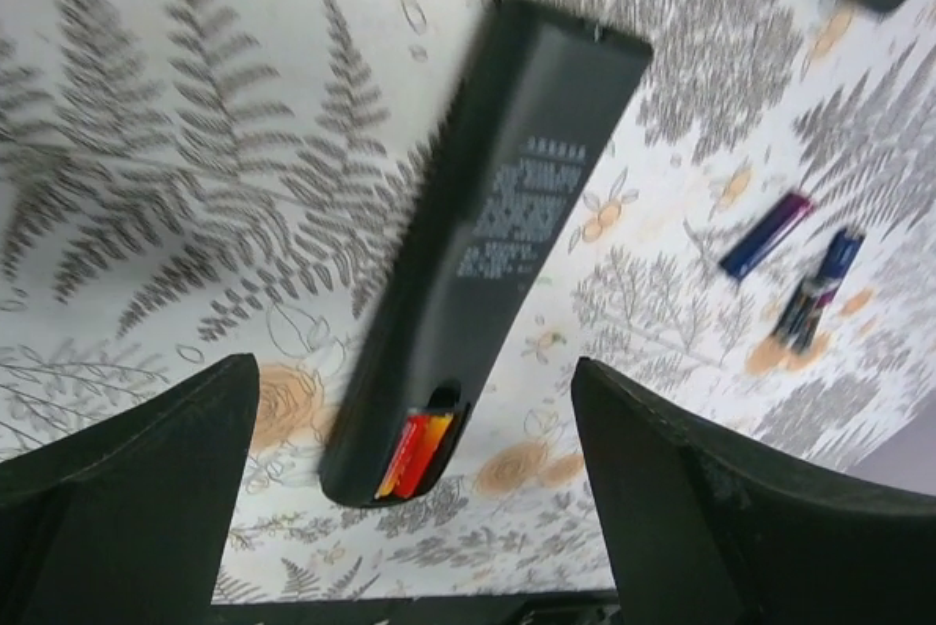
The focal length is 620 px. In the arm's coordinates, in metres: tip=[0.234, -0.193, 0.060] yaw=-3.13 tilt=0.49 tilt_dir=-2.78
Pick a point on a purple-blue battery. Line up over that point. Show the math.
Purple-blue battery: pixel (766, 235)
Going straight down, the gripper lands at: (347, 267)
Gap right in the image: about 0.176 m
Gap up in the image: about -0.035 m (measured parallel to the ground, though from here the point appears above the landing spot)
Image right, in the arm's axes = (cos(yaw), sin(yaw)) = (cos(-3.13), sin(-3.13)) = (-1.000, -0.012)
Image up, in the arm's axes = (-sin(yaw), cos(yaw)) = (0.012, -1.000)
Move = gap right * image right + gap up * image up = 0.176 * (-1.000, -0.012) + (-0.035) * (0.012, -1.000) = (-0.176, 0.033) m
New position = tip + move = (0.234, -0.193) + (-0.176, 0.033) = (0.058, -0.160) m
Distance to move = sqrt((-0.176)^2 + 0.033^2) = 0.179 m
Already lined up (within 0.02 m)? 0.179 >= 0.02, so no
